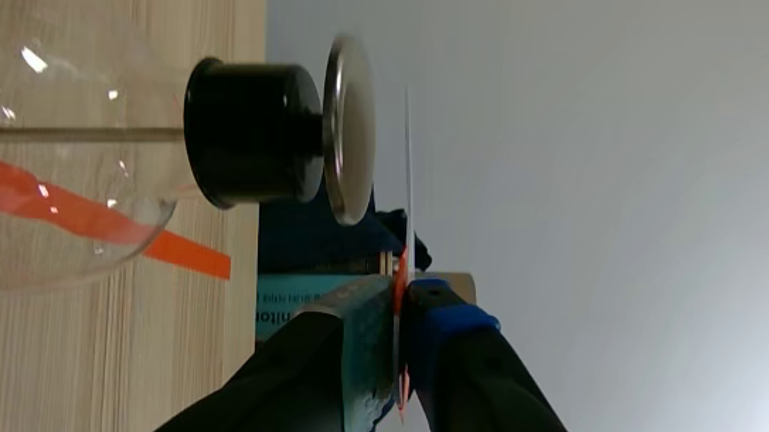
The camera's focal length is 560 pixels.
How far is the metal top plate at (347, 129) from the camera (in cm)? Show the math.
True size ≈ 4.9 cm
Opposite edges: (349, 34), (349, 224)
Size in pixels = 224 - 34 = 190 px
Distance = focal length * true size / size in pixels = 560 * 4.9 / 190 = 14.4 cm
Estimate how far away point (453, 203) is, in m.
1.097
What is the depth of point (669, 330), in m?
1.284
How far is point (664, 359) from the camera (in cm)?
134.0
